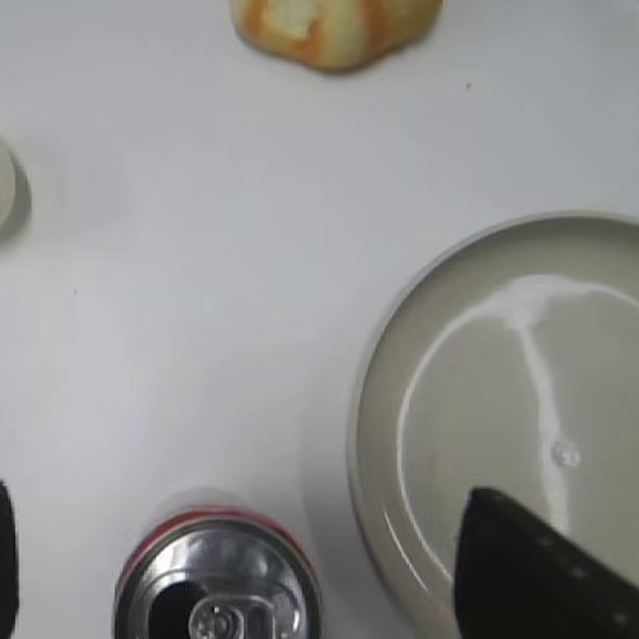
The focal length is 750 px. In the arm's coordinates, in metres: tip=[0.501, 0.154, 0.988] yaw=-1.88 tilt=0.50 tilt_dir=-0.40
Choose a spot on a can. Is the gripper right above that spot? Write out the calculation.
Can: pixel (216, 601)
Going straight down, the gripper lands at: (214, 501)
Error right in the picture ≈ 0.000 m
Error up in the picture ≈ -0.024 m
Picture right, in the arm's axes = (cos(yaw), sin(yaw)) = (cos(-1.88), sin(-1.88)) = (-0.304, -0.953)
Picture up, in the arm's axes = (-sin(yaw), cos(yaw)) = (0.953, -0.304)
Move = error right * picture right + error up * picture up = 0.000 * (-0.304, -0.953) + (-0.024) * (0.953, -0.304) = (-0.023, 0.007) m
Goal = tip + move = (0.501, 0.154) + (-0.023, 0.007) = (0.478, 0.161) m
Length of the move = sqrt((-0.023)^2 + 0.007^2) = 0.024 m
Lined up (within 0.02 m)? 0.024 >= 0.02, so no
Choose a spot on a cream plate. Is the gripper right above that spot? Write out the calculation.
Cream plate: pixel (537, 371)
Going straight down, the gripper lands at: (214, 501)
Error right in the picture ≈ 0.151 m
Error up in the picture ≈ 0.048 m
Picture right, in the arm's axes = (cos(yaw), sin(yaw)) = (cos(-1.88), sin(-1.88)) = (-0.304, -0.953)
Picture up, in the arm's axes = (-sin(yaw), cos(yaw)) = (0.953, -0.304)
Move = error right * picture right + error up * picture up = 0.151 * (-0.304, -0.953) + 0.048 * (0.953, -0.304) = (0.000, -0.158) m
Goal = tip + move = (0.501, 0.154) + (0.000, -0.158) = (0.501, -0.004) m
Length of the move = sqrt(0.000^2 + (-0.158)^2) = 0.158 m
Lined up (within 0.02 m)? 0.158 >= 0.02, so no
